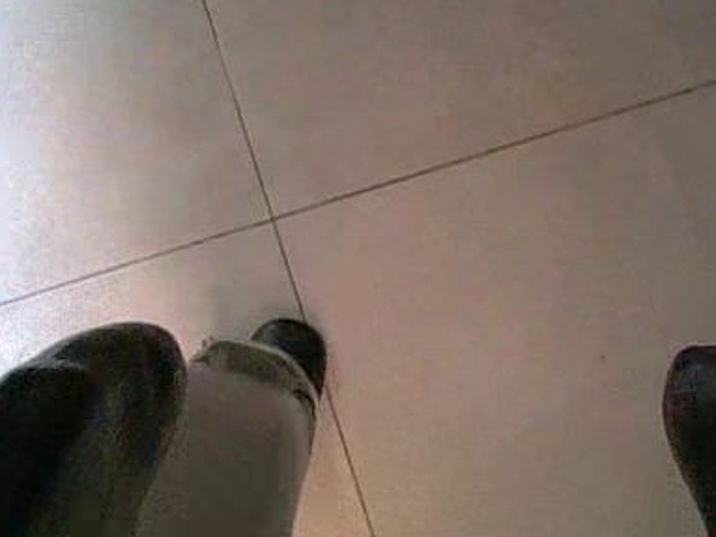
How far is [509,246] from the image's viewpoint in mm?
624

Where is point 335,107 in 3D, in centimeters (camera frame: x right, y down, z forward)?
(-1.8, -13.0, 62.2)

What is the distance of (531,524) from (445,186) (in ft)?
0.96

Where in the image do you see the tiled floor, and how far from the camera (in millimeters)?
(518, 87), 627 millimeters

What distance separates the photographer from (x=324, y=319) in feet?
2.02

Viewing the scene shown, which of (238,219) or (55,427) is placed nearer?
(55,427)

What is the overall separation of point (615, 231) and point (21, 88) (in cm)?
49.9

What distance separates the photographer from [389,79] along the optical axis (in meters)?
0.62

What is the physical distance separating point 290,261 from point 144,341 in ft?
1.73

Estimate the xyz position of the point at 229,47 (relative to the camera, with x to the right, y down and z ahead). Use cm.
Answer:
(-10.4, -17.8, 62.1)

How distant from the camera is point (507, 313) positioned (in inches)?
24.52

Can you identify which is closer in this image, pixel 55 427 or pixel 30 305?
pixel 55 427

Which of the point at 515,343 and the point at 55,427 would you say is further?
the point at 515,343

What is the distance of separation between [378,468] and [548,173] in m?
0.28

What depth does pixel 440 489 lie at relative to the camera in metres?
0.62

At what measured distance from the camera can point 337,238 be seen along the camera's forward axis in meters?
0.62

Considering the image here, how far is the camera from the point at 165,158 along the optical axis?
24.29 inches

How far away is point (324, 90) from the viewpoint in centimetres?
62.2
